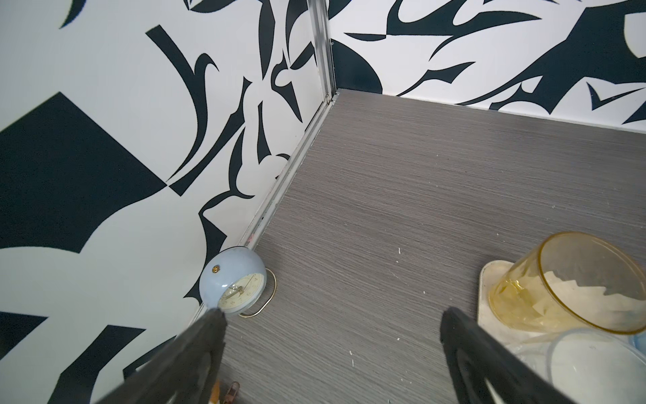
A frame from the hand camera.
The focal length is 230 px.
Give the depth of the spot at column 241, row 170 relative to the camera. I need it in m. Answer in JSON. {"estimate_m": 0.428}
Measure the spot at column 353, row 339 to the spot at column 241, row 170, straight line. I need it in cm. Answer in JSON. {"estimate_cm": 32.7}
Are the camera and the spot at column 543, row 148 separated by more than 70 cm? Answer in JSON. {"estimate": false}
